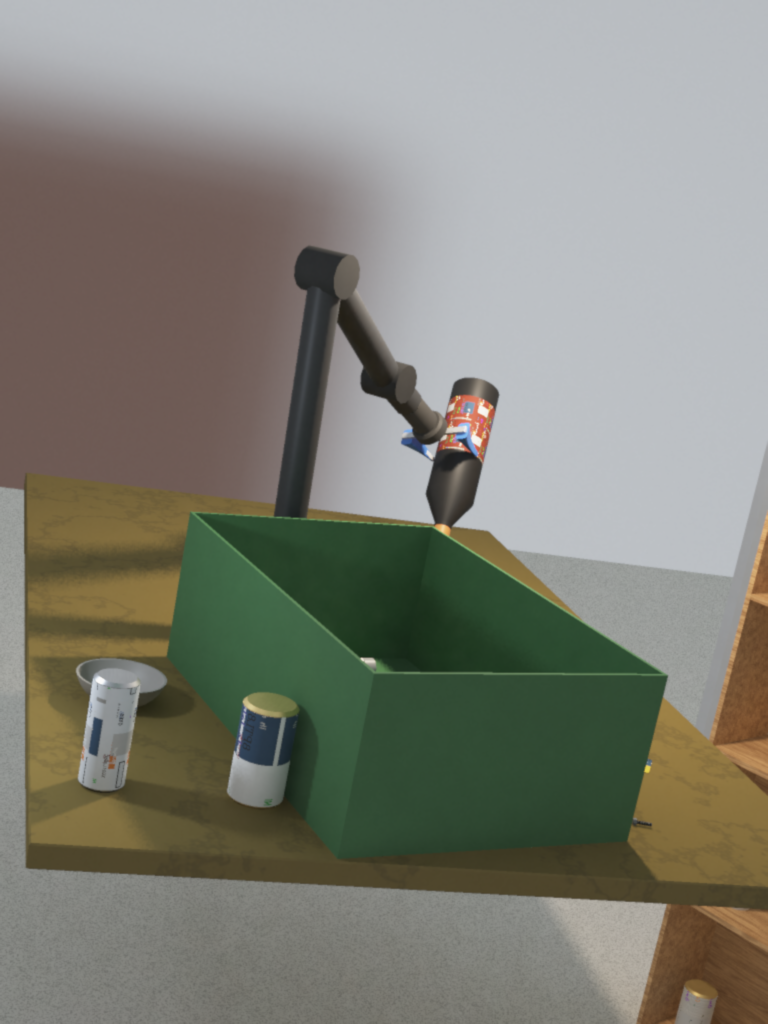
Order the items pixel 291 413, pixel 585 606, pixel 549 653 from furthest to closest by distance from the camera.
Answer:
pixel 585 606 → pixel 291 413 → pixel 549 653

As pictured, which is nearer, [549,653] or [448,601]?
[549,653]

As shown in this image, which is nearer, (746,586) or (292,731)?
(292,731)

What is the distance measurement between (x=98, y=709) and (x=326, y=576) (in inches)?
24.46

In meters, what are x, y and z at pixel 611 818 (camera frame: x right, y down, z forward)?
(0.277, 0.373, 1.795)

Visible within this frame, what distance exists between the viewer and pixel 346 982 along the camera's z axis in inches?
116.91

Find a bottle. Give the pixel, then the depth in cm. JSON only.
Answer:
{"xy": [455, 457], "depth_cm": 261.2}

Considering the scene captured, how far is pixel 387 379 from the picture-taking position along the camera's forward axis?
7.953ft

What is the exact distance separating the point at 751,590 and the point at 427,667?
2.669 feet

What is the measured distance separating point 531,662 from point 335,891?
1.494m

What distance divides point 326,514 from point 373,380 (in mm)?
756

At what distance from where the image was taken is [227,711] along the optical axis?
1928mm

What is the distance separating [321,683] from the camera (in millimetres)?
1689

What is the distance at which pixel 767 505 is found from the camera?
155.40 inches

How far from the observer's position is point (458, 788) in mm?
1676

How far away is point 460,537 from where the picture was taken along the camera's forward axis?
3.176 m

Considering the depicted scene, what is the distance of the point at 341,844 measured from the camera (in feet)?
5.334

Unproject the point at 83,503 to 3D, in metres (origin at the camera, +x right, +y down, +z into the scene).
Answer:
(-0.584, -0.017, 2.866)
